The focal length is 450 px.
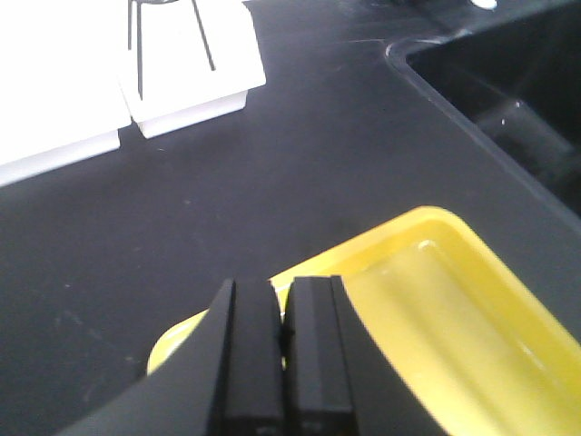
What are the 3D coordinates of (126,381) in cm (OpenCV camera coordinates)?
(-12.5, 14.8, 36.4)

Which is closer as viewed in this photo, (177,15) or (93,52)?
(93,52)

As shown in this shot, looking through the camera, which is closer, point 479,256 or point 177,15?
point 479,256

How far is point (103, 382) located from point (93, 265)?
108 millimetres

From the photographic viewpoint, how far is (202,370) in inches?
3.12

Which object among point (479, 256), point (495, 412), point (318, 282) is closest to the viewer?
point (318, 282)

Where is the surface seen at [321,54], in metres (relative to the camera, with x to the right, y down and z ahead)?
(0.059, -0.210, 0.653)

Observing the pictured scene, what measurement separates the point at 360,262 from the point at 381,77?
0.312 m

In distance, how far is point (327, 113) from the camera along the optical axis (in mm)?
579

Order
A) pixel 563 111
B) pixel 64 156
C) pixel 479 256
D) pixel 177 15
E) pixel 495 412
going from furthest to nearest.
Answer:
pixel 563 111 > pixel 177 15 > pixel 64 156 > pixel 479 256 > pixel 495 412

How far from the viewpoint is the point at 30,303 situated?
0.393 metres

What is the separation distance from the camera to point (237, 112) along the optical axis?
0.562 m

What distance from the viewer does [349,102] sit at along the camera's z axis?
59.8cm

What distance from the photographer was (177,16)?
1.722 feet

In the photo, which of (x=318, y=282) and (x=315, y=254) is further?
(x=315, y=254)

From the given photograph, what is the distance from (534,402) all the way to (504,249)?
155 millimetres

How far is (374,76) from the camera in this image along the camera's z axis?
63.4 centimetres

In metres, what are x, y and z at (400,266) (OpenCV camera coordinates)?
(0.120, 0.069, 0.451)

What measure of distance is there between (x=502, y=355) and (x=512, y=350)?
0.013 metres

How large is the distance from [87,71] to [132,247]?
196mm

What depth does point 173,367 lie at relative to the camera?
0.080 meters

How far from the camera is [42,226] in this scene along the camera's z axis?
43.9 centimetres

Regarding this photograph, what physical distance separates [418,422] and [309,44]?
651 mm
